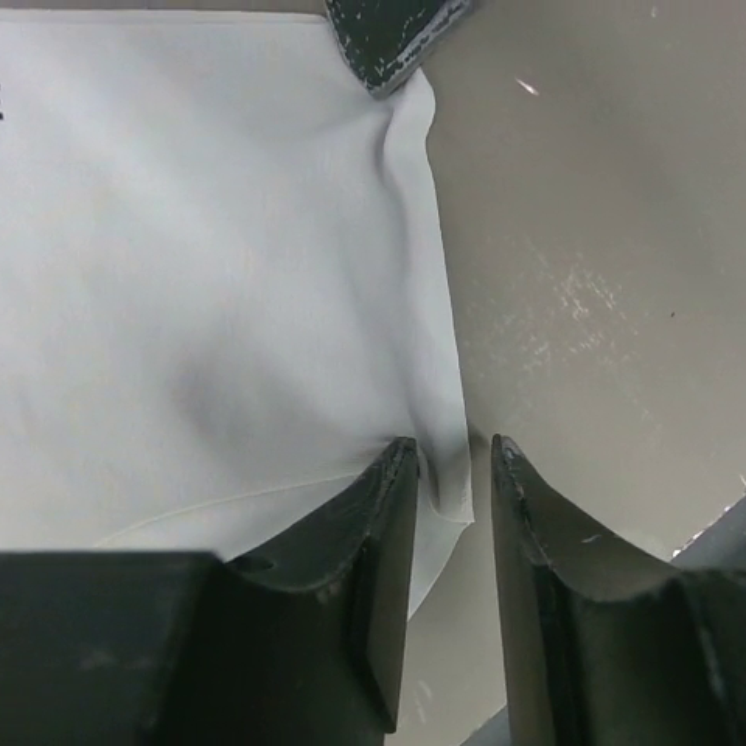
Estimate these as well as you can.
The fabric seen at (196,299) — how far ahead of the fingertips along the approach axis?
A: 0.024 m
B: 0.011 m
A
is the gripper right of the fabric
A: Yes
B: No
A
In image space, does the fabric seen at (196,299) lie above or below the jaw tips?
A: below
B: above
B
